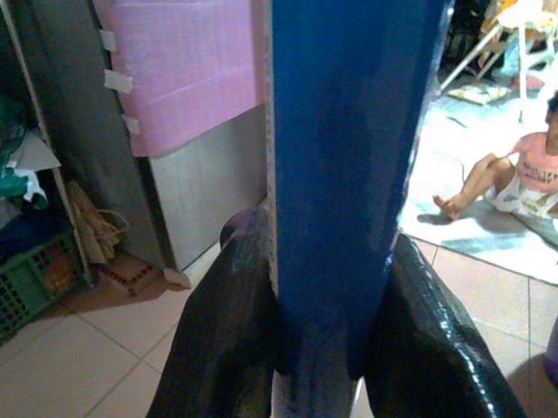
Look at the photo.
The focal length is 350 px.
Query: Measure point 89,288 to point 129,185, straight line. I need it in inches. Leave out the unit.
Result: 14.8
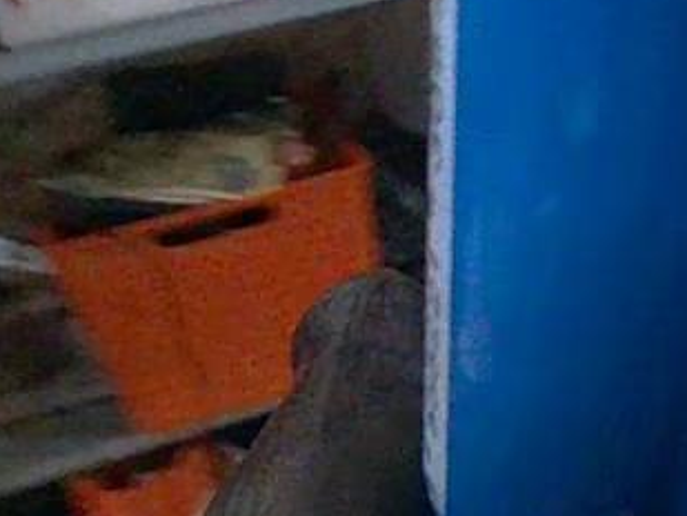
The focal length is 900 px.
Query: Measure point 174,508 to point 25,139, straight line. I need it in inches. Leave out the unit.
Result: 18.1
